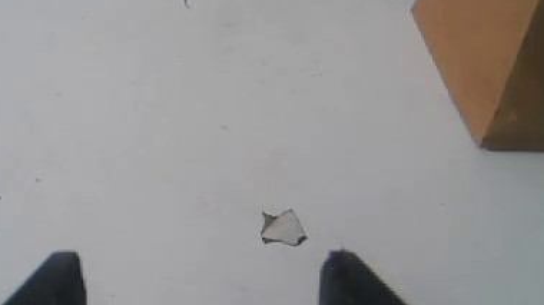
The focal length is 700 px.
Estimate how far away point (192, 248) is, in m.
0.327
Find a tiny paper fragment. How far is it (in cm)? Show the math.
Position in the image: (282, 226)
Endpoints: (262, 227), (302, 227)
Size in pixels = 302 − 262 = 40 px
Real size ≈ 1.9 cm
Depth = focal length × real size / size in pixels = 700 × 1.9 / 40 = 33.2 cm
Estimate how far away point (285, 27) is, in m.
0.485
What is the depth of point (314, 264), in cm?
32.3
